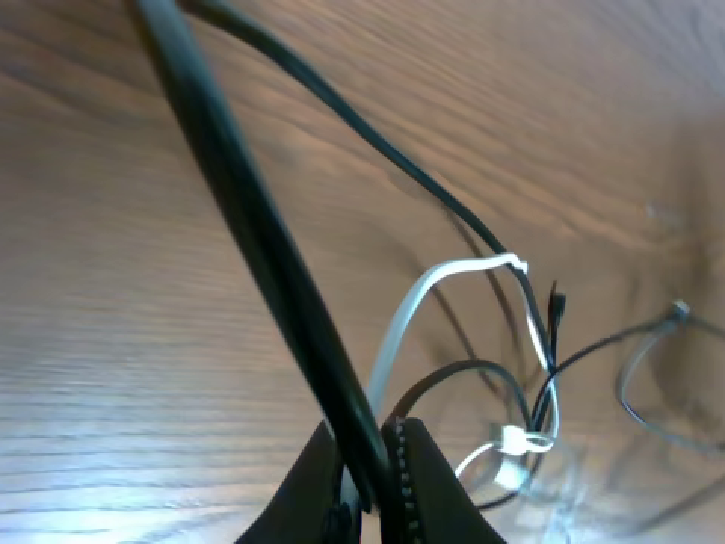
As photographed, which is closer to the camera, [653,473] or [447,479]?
[447,479]

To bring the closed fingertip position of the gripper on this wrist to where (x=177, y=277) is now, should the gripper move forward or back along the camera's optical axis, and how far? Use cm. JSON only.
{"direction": "forward", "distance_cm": 13.7}

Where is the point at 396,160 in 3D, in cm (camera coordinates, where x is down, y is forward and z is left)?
(-6.8, 30.3, -2.1)

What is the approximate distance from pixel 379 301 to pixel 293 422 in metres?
0.085

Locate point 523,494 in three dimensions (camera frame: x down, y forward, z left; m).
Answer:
(0.172, 0.374, -0.124)

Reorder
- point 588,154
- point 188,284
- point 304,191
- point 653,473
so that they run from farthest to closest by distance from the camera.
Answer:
point 653,473
point 588,154
point 304,191
point 188,284

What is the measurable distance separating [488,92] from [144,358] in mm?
282

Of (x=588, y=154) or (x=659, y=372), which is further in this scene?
(x=659, y=372)

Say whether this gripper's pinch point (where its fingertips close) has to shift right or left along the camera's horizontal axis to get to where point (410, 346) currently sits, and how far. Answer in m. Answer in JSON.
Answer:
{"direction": "right", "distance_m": 0.029}

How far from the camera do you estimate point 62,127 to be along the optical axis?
206 millimetres

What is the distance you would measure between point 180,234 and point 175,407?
8.1cm

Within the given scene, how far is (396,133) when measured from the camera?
0.993 ft

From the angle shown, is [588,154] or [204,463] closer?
[204,463]

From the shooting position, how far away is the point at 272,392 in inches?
10.19

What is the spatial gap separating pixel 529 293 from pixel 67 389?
30.5 centimetres

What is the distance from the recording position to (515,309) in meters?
0.367

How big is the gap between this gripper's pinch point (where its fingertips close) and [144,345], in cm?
16.3

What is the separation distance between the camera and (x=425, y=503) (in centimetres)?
6.3

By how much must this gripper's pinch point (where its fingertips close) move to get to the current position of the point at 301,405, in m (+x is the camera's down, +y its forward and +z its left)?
(0.039, 0.173, 0.034)

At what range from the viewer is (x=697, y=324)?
0.540 m

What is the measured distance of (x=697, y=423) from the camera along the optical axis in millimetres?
540

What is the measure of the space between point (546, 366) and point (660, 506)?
256 millimetres

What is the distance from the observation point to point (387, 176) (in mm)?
299

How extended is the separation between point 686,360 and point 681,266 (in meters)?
0.104

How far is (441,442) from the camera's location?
1.070ft

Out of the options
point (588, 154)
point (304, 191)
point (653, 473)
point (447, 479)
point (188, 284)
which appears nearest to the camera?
point (447, 479)

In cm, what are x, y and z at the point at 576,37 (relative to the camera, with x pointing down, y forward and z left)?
(-19.8, 40.7, -18.0)
